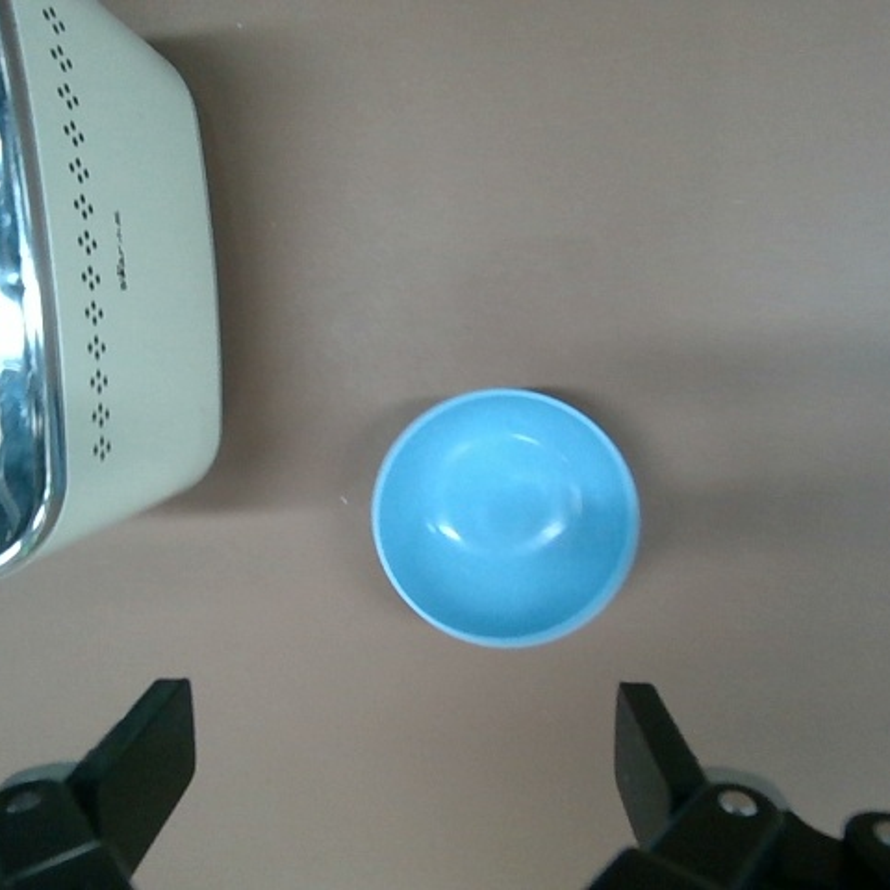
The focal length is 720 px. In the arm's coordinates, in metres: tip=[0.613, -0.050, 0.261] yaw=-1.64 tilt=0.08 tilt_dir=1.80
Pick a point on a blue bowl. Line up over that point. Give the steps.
Blue bowl: pixel (507, 508)
Where the gripper would land: (463, 515)
Offset right in the image ≈ 0.025 m
Offset up in the image ≈ 0.004 m
Image right, in the arm's axes = (cos(yaw), sin(yaw)) = (cos(-1.64), sin(-1.64)) = (-0.069, -0.998)
Image up, in the arm's axes = (-sin(yaw), cos(yaw)) = (0.998, -0.069)
Move = offset right × image right + offset up × image up = 0.025 × (-0.069, -0.998) + 0.004 × (0.998, -0.069) = (0.002, -0.025) m
New position = tip + move = (0.613, -0.050) + (0.002, -0.025) = (0.615, -0.075) m
Length of the move = √(0.002² + (-0.025)²) = 0.025 m
Already lined up (within 0.02 m)? 0.025 ≥ 0.02, so no
